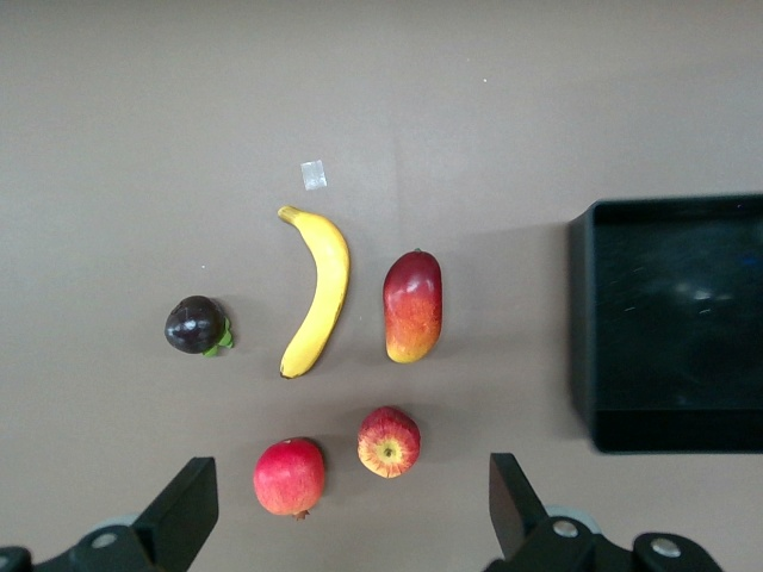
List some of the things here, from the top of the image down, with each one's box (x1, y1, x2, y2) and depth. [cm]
1. clear tape piece: [300, 160, 327, 191]; 51.3 cm
2. black plastic bin: [569, 194, 763, 453]; 51.5 cm
3. yellow banana: [278, 206, 349, 379]; 49.2 cm
4. red apple: [383, 249, 442, 363]; 47.2 cm
5. red apple: [358, 406, 421, 478]; 48.1 cm
6. red apple: [253, 439, 324, 520]; 48.3 cm

